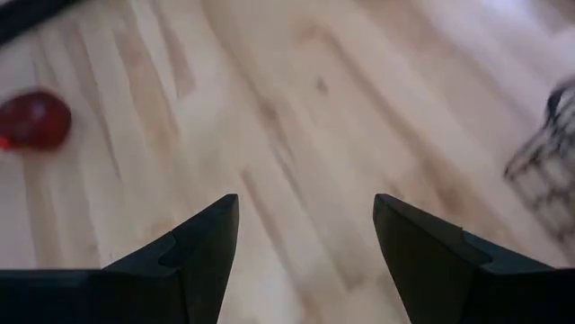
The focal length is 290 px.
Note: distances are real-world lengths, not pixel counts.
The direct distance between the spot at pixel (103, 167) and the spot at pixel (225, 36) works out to 9 in.
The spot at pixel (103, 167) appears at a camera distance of 14 in.
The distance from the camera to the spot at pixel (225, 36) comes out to 15 in.
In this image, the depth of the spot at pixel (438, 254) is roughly 3 in.
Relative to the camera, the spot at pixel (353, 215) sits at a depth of 11 in.
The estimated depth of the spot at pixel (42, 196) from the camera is 14 in.
